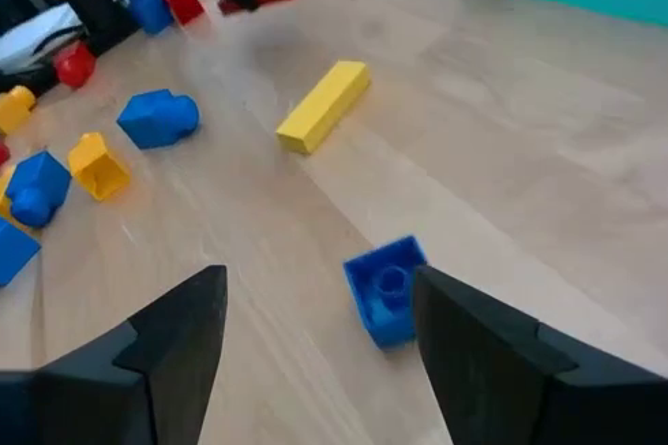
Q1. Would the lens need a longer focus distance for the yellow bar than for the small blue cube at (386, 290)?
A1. yes

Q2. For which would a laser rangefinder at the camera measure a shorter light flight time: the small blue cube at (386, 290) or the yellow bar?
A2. the small blue cube

